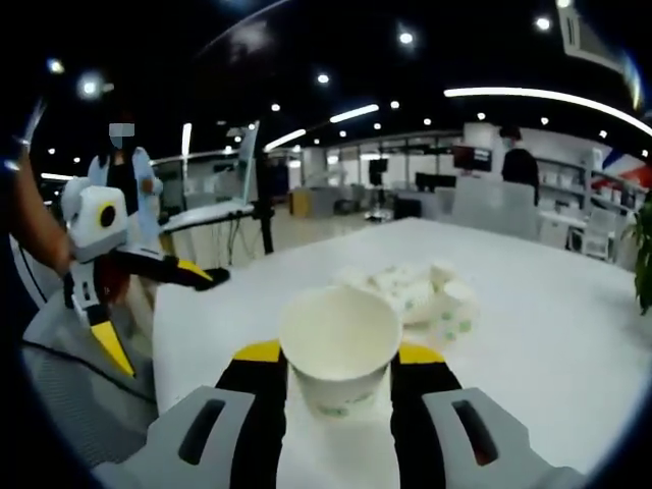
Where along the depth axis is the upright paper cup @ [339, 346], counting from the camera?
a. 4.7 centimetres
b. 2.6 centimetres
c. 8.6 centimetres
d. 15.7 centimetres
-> c
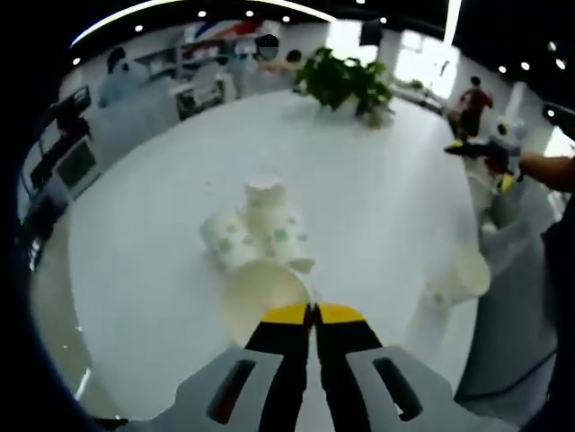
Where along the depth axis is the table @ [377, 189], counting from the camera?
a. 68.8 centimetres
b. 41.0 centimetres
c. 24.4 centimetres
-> b
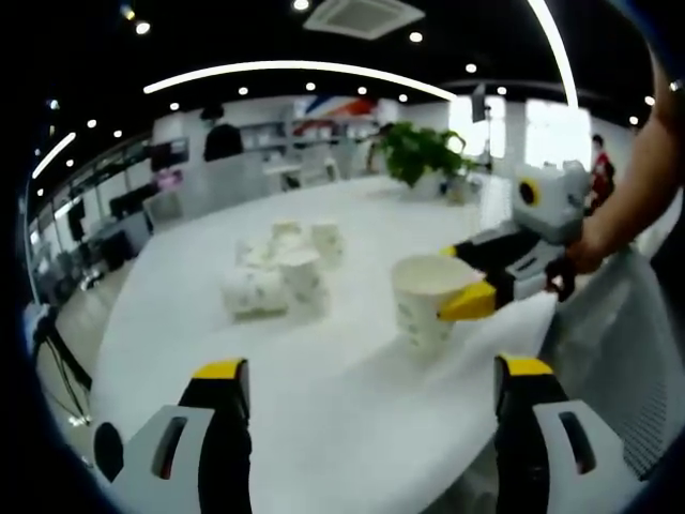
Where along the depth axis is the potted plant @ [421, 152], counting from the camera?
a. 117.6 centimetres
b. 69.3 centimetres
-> b
